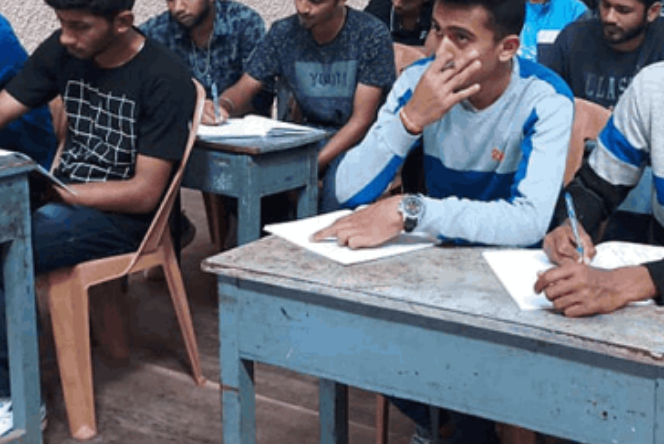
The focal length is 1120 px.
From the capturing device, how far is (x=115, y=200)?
256 centimetres

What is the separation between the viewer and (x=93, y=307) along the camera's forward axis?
10.1ft

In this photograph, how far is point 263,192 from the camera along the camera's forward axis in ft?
9.39

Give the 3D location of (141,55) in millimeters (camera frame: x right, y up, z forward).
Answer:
(-433, 379, 2582)

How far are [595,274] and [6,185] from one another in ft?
4.22

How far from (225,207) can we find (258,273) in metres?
2.30

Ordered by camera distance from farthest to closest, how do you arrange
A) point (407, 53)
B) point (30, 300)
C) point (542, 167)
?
point (407, 53) > point (30, 300) > point (542, 167)

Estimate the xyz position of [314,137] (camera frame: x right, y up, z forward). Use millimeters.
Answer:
(-45, 222, 2969)

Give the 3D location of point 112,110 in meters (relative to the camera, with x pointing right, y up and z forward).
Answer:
(-0.50, 0.25, 2.58)

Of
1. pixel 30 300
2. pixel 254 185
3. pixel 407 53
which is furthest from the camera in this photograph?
pixel 407 53

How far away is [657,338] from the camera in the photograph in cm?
133

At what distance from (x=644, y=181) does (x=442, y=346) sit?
32.0 inches

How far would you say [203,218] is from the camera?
15.2 feet

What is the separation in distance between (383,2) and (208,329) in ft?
5.77

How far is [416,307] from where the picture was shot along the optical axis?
1.46 metres

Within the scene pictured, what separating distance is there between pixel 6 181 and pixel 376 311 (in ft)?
3.37

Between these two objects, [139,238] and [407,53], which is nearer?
[139,238]

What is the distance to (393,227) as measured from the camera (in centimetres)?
170

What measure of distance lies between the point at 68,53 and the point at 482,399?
1.54 metres

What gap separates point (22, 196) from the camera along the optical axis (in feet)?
7.50

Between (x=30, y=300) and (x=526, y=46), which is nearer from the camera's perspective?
(x=30, y=300)

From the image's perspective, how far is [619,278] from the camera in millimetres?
1426

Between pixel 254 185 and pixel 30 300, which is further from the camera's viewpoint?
pixel 254 185
